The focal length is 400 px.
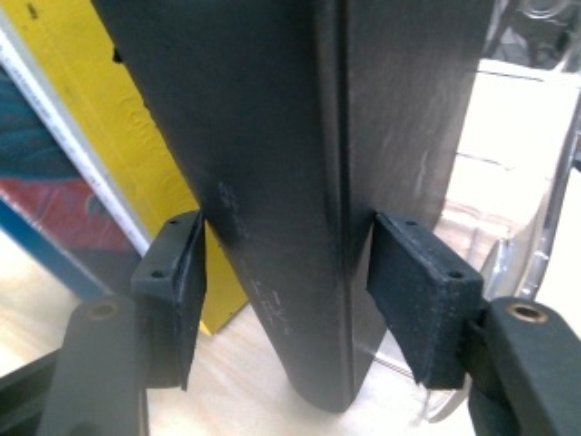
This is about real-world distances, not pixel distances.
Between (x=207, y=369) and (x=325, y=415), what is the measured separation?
0.070 meters

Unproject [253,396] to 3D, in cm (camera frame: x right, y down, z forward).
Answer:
(-2.1, 9.8, 21.6)

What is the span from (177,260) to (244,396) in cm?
16.5

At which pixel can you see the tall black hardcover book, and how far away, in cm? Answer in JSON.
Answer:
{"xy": [296, 164], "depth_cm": 6.5}

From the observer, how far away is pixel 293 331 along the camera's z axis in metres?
0.139

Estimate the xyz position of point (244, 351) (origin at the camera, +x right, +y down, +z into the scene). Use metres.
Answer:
(-0.028, 0.078, 0.229)

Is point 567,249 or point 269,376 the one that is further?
point 567,249

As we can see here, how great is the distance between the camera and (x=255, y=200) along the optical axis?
78 millimetres

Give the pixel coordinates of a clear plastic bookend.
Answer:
[541,182]

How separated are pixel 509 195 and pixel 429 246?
229 mm

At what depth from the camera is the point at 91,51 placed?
9.9 cm

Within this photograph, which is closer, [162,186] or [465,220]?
[162,186]

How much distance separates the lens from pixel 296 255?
0.284 ft

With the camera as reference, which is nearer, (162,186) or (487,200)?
(162,186)

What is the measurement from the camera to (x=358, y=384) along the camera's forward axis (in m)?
0.192

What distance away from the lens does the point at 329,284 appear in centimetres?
9.0

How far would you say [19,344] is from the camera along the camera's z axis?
0.241 m

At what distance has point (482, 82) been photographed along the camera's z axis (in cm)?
33.9

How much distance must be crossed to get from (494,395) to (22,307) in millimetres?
289
